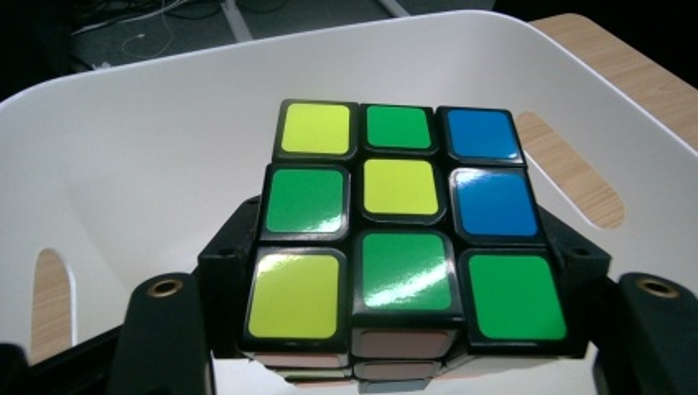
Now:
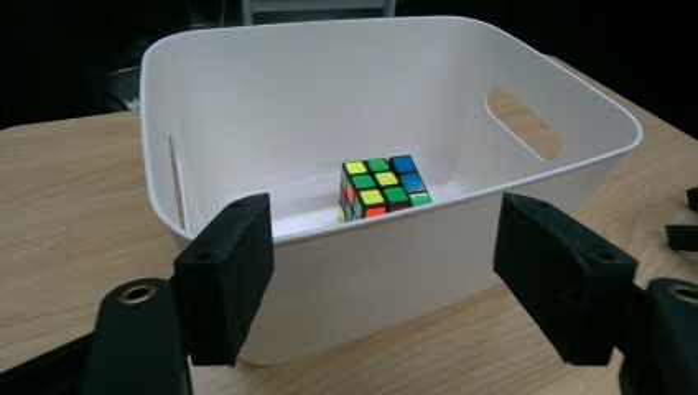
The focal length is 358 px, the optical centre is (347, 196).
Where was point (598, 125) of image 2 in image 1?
[694, 209]
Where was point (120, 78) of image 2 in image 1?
[86, 37]
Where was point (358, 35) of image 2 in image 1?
[330, 51]
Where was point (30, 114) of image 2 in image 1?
out of view
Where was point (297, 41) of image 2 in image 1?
[237, 71]
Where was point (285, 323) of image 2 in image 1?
out of view
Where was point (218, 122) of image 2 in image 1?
[138, 189]
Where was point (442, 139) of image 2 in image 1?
hidden
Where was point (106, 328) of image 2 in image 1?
on the gripper
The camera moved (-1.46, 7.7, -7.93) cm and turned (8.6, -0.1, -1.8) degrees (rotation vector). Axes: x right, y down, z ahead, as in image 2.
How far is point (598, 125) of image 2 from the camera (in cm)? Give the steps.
Same point in image 1: (694, 209)
Lens distortion: small
Corrected for the turn = (694, 209) rotated by (-8.6, 0.1, 1.8) degrees = (700, 275)
Parallax in y = 275 − 125 = 150 px
Pixels from centre = 275 − 196 = 79 px
Depth = (focal length × move down − pixels from centre × move ahead) / parallax = (358 × 7.7 − 79 × (-7.93)) / 150 = (2756.6 − (-626.47)) / 150 = 3383.07 / 150 = 22.6 cm
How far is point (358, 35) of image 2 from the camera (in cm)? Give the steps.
Same point in image 1: (330, 51)
Lens distortion: small
Corrected for the turn = (330, 51) rotated by (-8.6, 0.1, 1.8) degrees = (335, 110)
Parallax in y = 110 − 35 = 75 px
Pixels from centre = 110 − 196 = -86 px
Depth = (focal length × move down − pixels from centre × move ahead) / parallax = (358 × 7.7 − (-86) × (-7.93)) / 75 = (2756.6 − 681.98) / 75 = 2074.62 / 75 = 27.7 cm
